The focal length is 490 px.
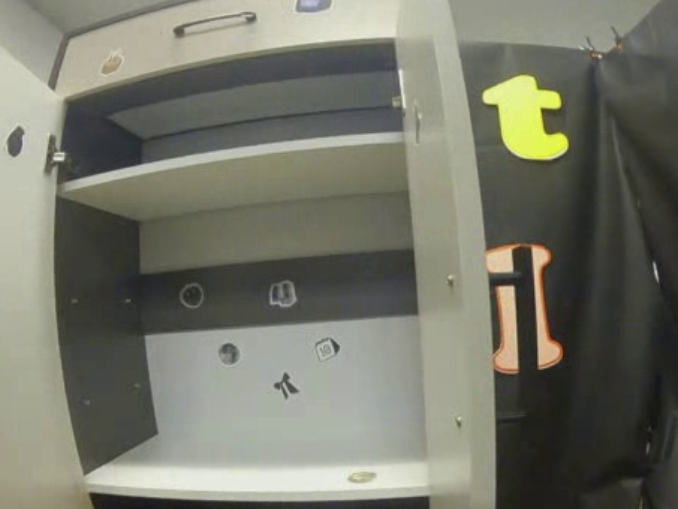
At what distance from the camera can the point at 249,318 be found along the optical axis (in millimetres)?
756

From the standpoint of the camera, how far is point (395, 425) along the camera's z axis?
0.721 metres

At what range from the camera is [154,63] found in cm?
51.4

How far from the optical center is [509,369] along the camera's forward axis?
0.949 m

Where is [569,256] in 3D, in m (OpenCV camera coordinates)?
(0.511, -0.011, 0.994)

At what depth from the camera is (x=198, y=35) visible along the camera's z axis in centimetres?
51.4

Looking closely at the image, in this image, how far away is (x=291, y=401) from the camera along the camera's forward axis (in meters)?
0.731

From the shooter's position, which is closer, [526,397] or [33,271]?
[33,271]

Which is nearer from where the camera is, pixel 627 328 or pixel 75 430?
pixel 75 430

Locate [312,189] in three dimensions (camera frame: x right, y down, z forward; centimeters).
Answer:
(-4.0, -11.0, 70.6)

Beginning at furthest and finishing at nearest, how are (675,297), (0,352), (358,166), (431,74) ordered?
(675,297), (358,166), (0,352), (431,74)

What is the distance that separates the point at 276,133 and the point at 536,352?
724 mm

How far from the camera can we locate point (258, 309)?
0.758m

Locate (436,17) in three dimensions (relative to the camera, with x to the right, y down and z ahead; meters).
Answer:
(0.058, -0.181, 0.278)

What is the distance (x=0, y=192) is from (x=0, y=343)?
0.200 m

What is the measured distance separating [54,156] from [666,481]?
129.4cm

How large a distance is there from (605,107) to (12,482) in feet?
4.730

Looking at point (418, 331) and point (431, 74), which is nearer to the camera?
point (431, 74)

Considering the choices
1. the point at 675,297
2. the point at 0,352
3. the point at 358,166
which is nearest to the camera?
the point at 0,352

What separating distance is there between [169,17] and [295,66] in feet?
0.605

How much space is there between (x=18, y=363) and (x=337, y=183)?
0.496 metres

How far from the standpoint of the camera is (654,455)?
2.681 feet

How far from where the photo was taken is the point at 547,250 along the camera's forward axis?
1.000 meters
